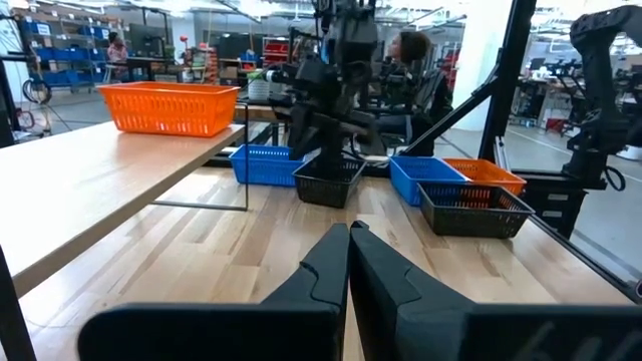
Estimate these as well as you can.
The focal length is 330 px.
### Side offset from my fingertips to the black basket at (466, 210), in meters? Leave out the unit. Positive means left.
-0.200

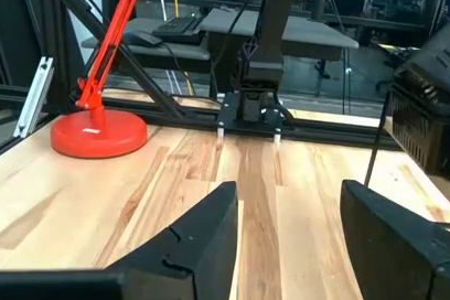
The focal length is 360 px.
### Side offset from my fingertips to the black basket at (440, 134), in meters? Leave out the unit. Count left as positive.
-0.123

